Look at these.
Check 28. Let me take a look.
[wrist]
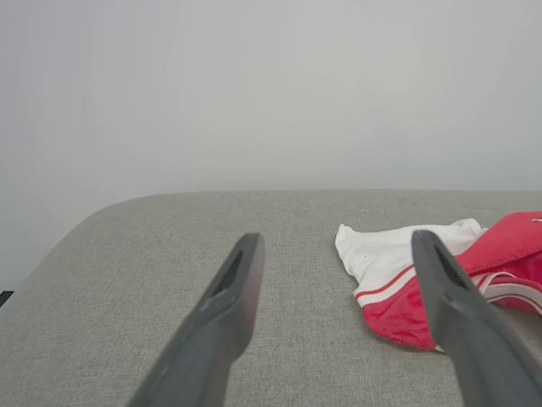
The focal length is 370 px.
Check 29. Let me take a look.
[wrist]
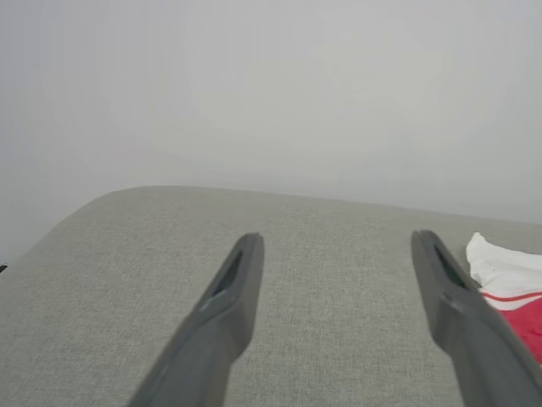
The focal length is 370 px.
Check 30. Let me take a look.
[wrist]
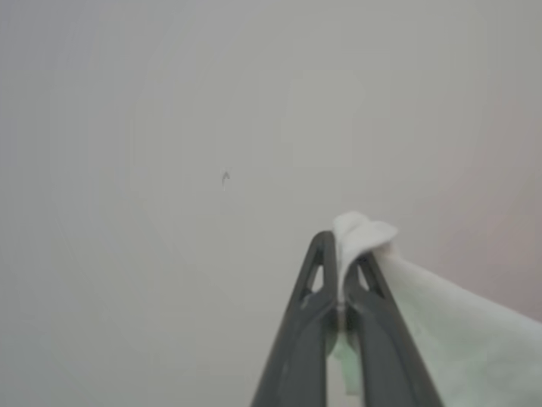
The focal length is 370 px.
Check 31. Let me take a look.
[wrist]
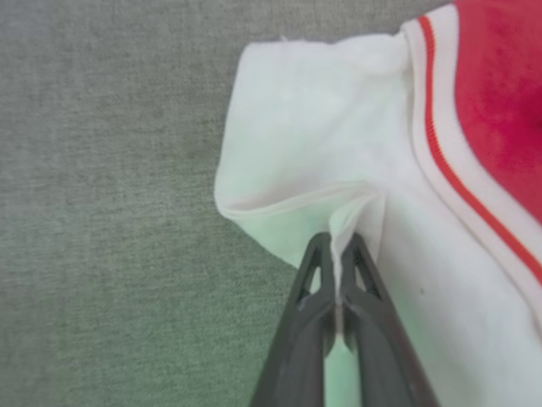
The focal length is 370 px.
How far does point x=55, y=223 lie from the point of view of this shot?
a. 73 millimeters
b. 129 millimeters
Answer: b.
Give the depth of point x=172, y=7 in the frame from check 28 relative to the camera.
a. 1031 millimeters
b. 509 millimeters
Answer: b.
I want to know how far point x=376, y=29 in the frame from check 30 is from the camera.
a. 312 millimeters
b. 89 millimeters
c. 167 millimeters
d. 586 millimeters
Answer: a.
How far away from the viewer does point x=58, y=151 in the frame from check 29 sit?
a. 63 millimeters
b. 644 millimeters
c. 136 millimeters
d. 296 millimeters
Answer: b.
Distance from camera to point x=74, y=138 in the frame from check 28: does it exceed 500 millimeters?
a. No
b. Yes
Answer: b.
